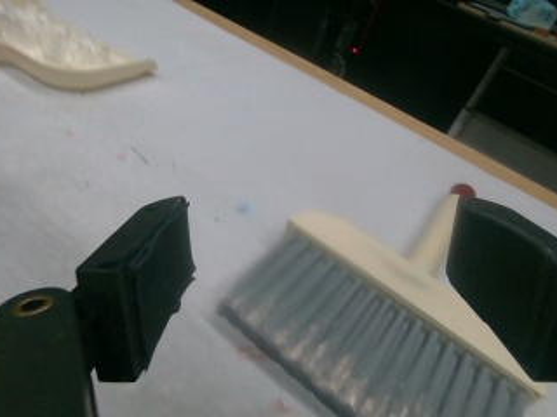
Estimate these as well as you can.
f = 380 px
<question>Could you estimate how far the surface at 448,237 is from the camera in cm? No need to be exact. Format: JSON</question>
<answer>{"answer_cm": 27}</answer>
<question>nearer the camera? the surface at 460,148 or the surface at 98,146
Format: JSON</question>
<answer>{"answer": "surface at 98,146"}</answer>
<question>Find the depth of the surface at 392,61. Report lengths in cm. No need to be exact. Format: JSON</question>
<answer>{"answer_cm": 184}</answer>
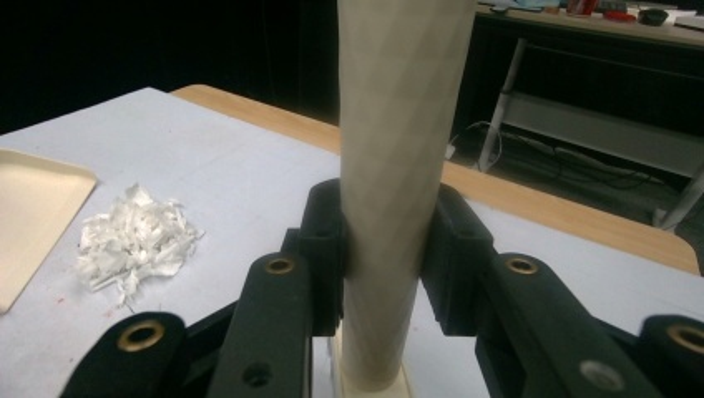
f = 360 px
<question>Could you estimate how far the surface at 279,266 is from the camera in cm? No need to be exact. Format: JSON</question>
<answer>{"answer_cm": 7}</answer>
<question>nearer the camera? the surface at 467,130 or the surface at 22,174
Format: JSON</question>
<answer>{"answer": "surface at 22,174"}</answer>
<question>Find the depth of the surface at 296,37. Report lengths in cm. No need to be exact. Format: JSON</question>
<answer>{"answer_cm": 141}</answer>
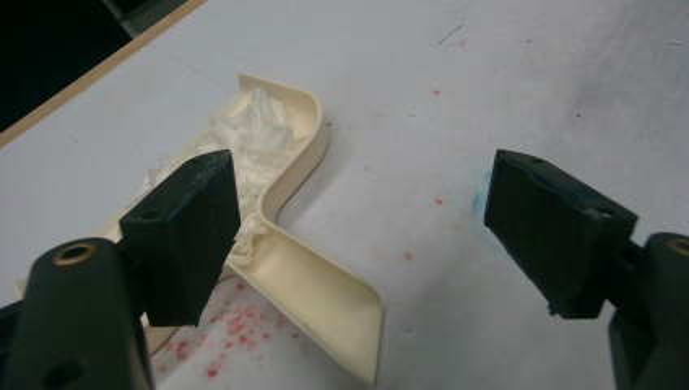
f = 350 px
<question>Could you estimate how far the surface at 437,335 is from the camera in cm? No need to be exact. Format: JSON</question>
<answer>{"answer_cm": 13}</answer>
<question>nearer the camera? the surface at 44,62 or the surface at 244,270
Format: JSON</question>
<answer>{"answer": "surface at 244,270"}</answer>
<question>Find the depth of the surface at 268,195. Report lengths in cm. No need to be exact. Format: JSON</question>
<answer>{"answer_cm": 17}</answer>
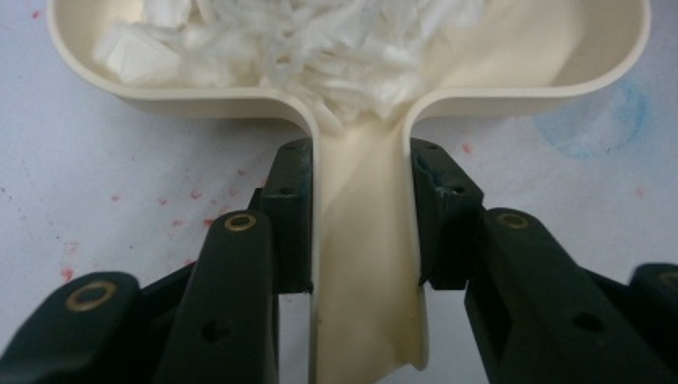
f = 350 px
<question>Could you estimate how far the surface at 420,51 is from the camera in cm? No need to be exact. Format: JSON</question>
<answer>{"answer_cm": 11}</answer>
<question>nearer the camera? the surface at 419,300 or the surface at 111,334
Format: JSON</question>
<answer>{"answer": "surface at 111,334"}</answer>
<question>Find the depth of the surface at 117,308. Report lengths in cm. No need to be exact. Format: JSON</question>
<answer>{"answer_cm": 5}</answer>
